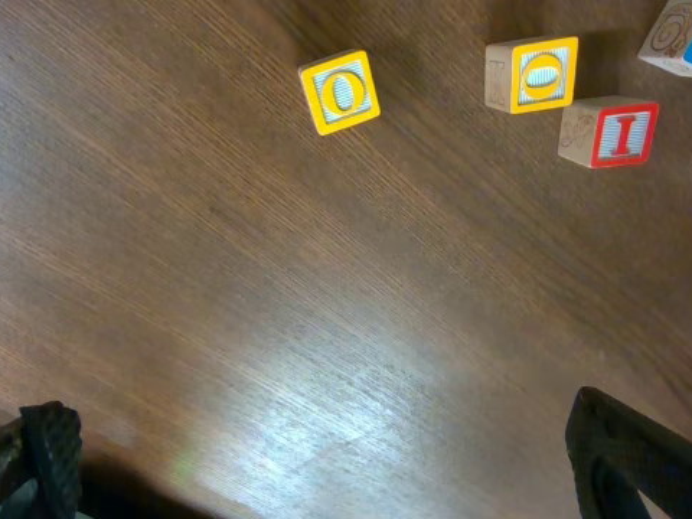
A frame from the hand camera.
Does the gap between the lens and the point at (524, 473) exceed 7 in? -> Yep.
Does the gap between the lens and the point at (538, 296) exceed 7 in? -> Yep.
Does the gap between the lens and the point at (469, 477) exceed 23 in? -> Nope.
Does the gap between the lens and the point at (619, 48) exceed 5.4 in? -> Yep.
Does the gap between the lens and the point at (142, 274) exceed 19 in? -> Nope.
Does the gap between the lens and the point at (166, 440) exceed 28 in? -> Nope.
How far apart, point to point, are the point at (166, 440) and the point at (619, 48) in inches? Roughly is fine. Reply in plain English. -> Around 14 in, point to point.
